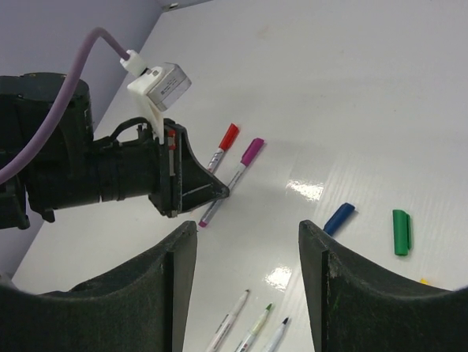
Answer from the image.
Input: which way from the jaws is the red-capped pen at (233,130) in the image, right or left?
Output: left
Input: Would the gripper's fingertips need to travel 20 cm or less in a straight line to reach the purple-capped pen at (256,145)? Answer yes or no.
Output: No
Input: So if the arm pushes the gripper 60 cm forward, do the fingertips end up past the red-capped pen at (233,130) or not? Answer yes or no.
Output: Yes
